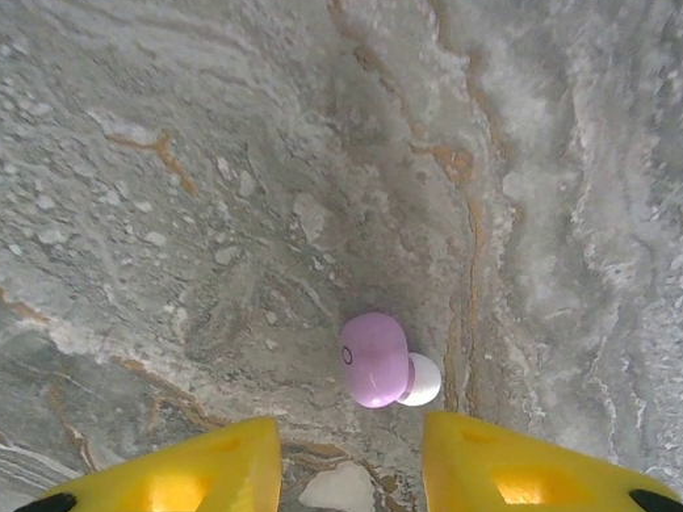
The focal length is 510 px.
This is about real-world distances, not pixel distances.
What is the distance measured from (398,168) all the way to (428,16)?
0.104 feet

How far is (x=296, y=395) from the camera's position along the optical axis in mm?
129

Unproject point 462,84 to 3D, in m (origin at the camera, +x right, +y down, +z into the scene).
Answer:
(0.026, -0.036, 0.108)

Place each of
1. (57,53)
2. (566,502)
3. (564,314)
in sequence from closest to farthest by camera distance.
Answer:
1. (566,502)
2. (57,53)
3. (564,314)

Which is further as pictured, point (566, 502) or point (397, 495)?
point (397, 495)

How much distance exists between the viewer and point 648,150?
0.372ft

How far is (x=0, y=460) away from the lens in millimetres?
131

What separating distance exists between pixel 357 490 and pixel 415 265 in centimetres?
6.5

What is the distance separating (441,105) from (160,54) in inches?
2.34

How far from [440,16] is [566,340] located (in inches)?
3.24

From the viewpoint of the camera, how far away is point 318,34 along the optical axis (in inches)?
4.08

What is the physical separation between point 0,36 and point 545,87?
11.3cm

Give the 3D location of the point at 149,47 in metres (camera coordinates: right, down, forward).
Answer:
(-0.039, -0.042, 0.103)

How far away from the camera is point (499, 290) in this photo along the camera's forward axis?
12.2 cm

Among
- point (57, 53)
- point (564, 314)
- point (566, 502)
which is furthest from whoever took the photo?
point (564, 314)

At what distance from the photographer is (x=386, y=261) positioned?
4.68 inches

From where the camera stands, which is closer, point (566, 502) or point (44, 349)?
point (566, 502)

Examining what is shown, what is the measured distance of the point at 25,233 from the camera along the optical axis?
0.11m

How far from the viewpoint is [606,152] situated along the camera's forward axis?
11.3 cm

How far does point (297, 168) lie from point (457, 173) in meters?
0.04

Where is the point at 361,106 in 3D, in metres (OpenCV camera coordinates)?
(0.004, -0.032, 0.108)

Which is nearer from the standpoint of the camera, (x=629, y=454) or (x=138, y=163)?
(x=138, y=163)

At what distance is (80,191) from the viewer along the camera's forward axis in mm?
111
